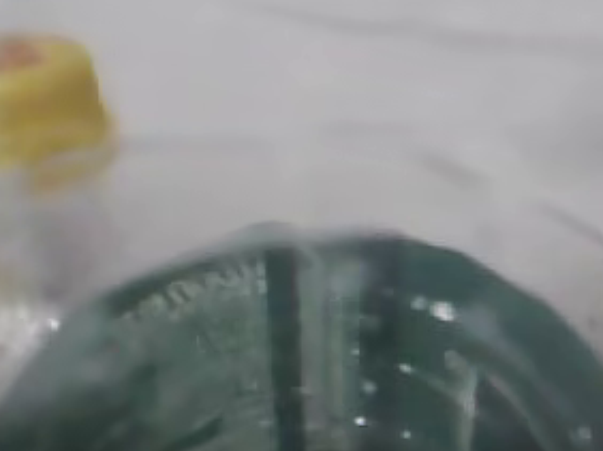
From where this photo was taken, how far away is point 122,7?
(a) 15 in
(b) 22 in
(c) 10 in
a

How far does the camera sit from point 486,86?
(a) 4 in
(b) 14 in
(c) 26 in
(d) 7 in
b

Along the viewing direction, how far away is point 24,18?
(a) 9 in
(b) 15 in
b

